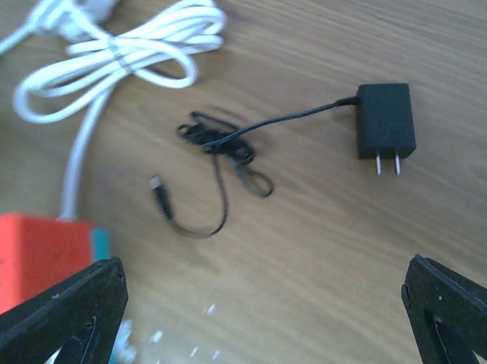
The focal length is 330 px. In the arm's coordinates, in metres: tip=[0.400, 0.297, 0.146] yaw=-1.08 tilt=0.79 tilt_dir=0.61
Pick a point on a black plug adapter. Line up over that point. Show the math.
Black plug adapter: pixel (385, 120)
Going straight down, the gripper lands at: (289, 275)
Offset right in the image ≈ 0.069 m
Offset up in the image ≈ 0.099 m
Image right, in the arm's axes = (cos(yaw), sin(yaw)) = (cos(-1.08), sin(-1.08)) = (0.471, -0.882)
Image up, in the arm's axes = (-sin(yaw), cos(yaw)) = (0.882, 0.471)
Move = offset right * image right + offset up * image up = 0.069 * (0.471, -0.882) + 0.099 * (0.882, 0.471) = (0.120, -0.014) m
Target = tip + move = (0.400, 0.297) + (0.120, -0.014) = (0.520, 0.283) m
Distance to move = sqrt(0.120^2 + (-0.014)^2) = 0.121 m
Lined up to begin with (within 0.02 m)? 0.121 >= 0.02, so no
